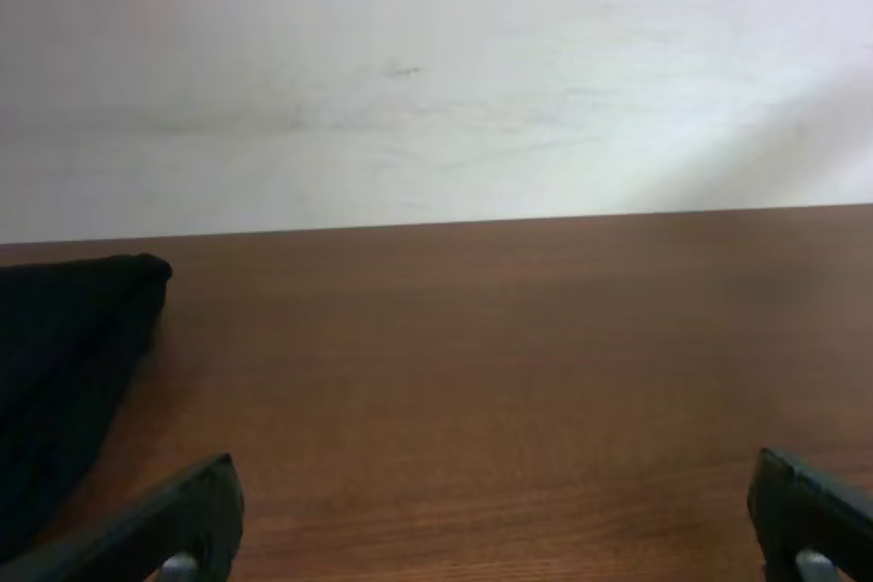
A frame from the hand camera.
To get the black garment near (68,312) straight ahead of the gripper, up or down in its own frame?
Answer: In the gripper frame, pointing straight at the black garment near (68,312) requires the gripper to move down.
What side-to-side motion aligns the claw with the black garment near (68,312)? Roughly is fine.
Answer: For the black garment near (68,312): 11 in to the left.
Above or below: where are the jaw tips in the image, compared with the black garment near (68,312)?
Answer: In the image, the jaw tips are below the black garment near (68,312).
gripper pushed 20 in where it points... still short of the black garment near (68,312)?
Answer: no
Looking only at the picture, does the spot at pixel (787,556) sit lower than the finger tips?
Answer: Yes.
